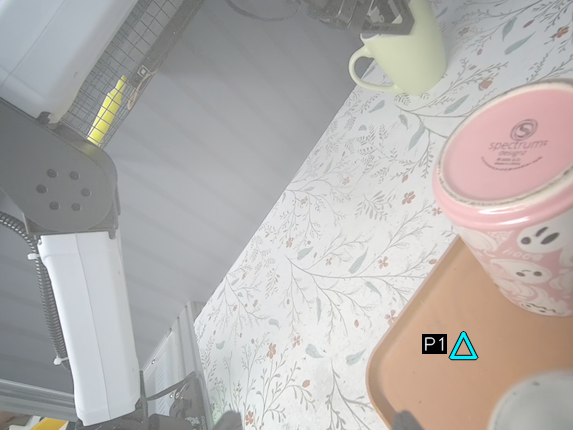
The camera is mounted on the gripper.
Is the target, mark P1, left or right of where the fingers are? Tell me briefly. Mark P1 is positioned to the gripper's right.
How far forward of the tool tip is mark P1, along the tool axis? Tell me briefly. Depth-wise, along the approach, mark P1 lies in front of the fingers by 4.8 in.
